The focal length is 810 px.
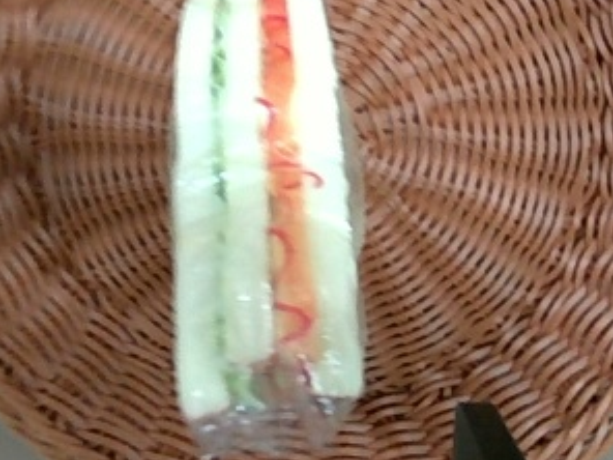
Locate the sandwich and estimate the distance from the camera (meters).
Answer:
(259, 210), 0.218 meters

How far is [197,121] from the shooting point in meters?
0.233

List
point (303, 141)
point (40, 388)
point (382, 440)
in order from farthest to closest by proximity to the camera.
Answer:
1. point (382, 440)
2. point (40, 388)
3. point (303, 141)

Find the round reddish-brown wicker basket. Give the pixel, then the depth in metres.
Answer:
(545, 65), 0.290 metres

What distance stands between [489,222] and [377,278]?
0.048m

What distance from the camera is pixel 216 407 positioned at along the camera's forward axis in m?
0.201

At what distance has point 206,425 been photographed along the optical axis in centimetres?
20.2

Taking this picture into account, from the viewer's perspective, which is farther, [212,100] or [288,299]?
[212,100]

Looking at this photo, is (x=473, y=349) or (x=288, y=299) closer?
(x=288, y=299)

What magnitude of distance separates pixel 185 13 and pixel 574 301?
0.178 metres

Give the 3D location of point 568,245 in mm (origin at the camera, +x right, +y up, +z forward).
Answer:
(100, -5, 311)

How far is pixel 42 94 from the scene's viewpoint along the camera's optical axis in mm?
298

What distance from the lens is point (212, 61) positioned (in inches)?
9.54

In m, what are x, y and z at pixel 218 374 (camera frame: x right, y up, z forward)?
(-0.022, -0.035, 0.202)

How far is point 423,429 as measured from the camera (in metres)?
0.315

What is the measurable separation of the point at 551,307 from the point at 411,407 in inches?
2.62

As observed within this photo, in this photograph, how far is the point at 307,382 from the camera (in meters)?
0.205

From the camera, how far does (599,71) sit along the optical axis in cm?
29.7

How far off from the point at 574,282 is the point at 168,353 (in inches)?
6.30
